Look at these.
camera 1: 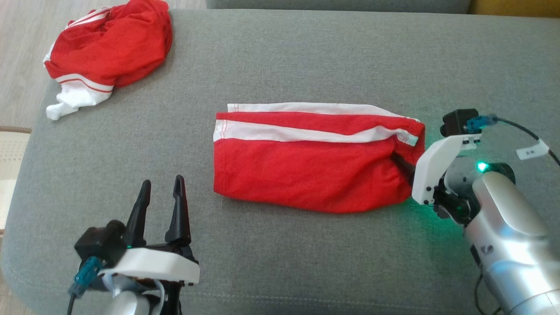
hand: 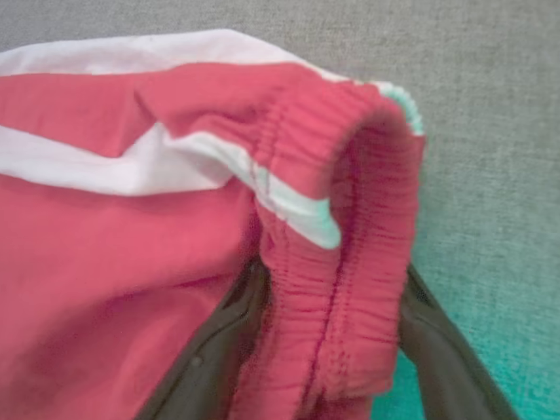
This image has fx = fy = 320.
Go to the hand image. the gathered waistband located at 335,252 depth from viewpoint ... 8.4 cm
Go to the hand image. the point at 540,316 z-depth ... 7.8 cm
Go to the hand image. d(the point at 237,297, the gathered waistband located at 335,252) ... 2.9 cm
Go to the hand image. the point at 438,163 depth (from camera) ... 9.9 cm
